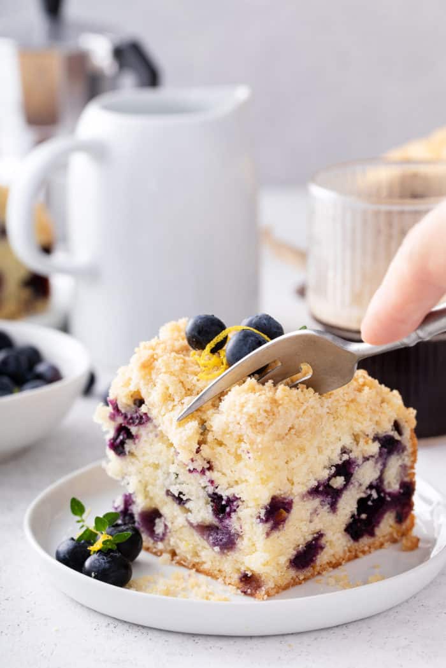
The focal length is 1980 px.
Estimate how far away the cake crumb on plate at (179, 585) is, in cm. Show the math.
Endpoints: (128, 584), (230, 594)
Real span ≈ 3.4 cm
Span in pixels = √((230 − 128)² + (594 − 584)²) = 102 px
Depth = focal length × real span / span in pixels = 1980 × 3.4 / 102 = 66.0 cm
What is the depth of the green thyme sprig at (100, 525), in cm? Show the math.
Endpoints: (77, 534), (131, 534)
Real span ≈ 1.8 cm
Span in pixels = 131 − 77 = 54 px
Depth = focal length × real span / span in pixels = 1980 × 1.8 / 54 = 66.0 cm
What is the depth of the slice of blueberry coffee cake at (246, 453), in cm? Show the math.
Endpoints: (107, 459), (416, 459)
Real span ≈ 10.5 cm
Span in pixels = 416 − 107 = 309 px
Depth = focal length × real span / span in pixels = 1980 × 10.5 / 309 = 67.3 cm
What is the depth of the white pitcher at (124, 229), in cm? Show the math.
Endpoints: (110, 92), (110, 371)
Real span ≈ 11.8 cm
Span in pixels = 371 − 92 = 279 px
Depth = focal length × real span / span in pixels = 1980 × 11.8 / 279 = 83.7 cm
